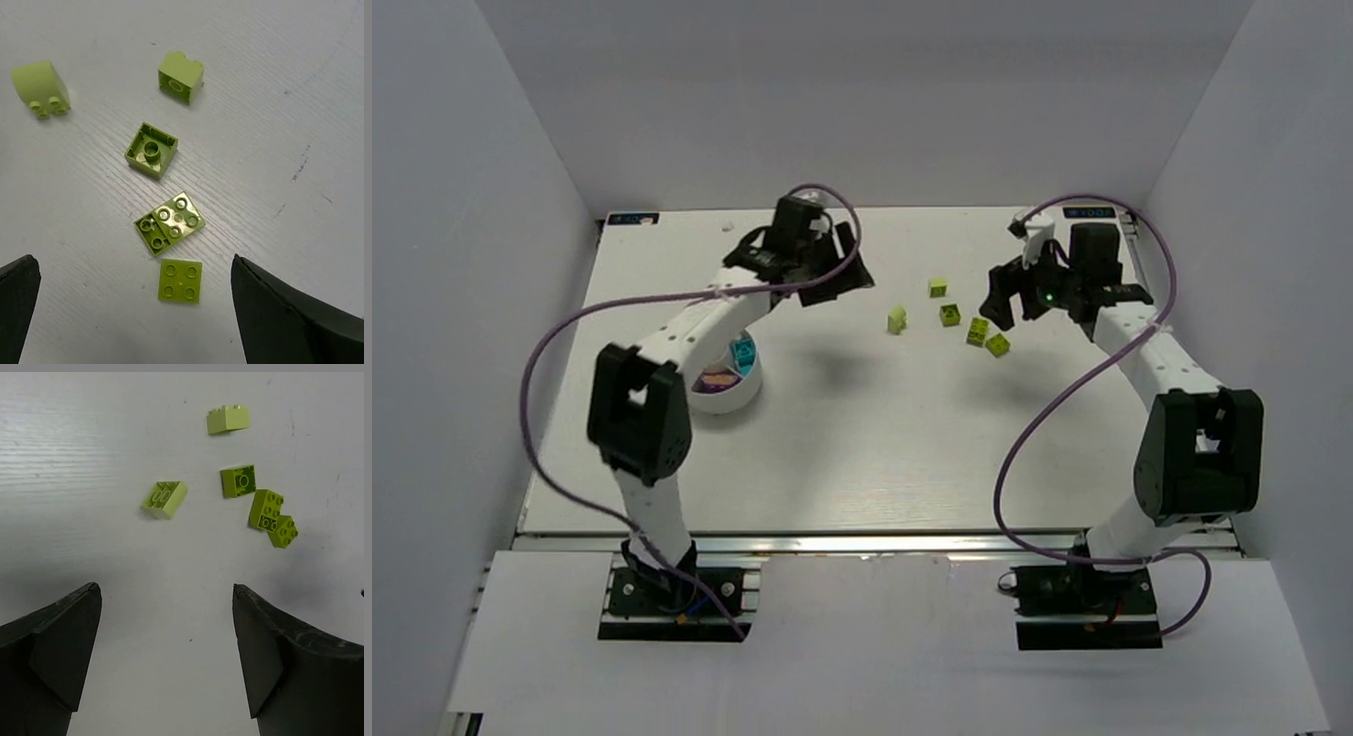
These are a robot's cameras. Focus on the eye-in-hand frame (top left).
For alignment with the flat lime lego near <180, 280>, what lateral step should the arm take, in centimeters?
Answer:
About 3.0 cm right.
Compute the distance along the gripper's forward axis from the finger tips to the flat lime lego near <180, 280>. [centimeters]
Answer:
Still 5.9 cm.
